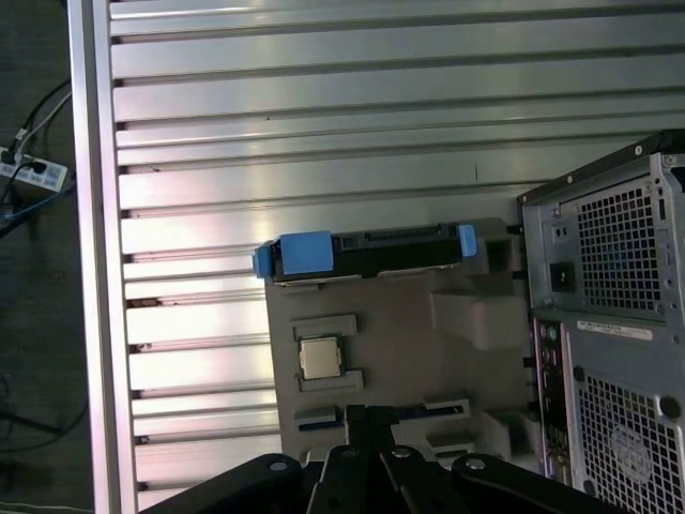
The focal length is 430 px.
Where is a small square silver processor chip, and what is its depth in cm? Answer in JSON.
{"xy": [319, 353], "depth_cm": 35.5}
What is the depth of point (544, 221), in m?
0.367
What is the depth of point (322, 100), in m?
0.386
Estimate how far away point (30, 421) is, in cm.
116.6
